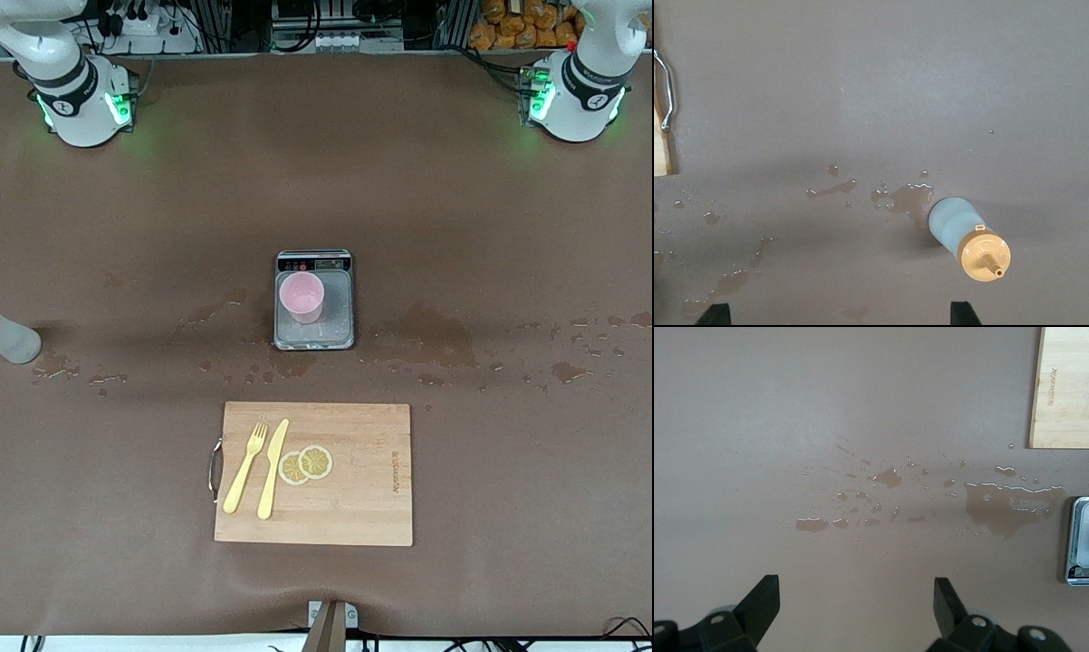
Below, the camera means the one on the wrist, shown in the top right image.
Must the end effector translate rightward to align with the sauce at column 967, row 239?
yes
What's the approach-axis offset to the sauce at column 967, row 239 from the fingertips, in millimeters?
232
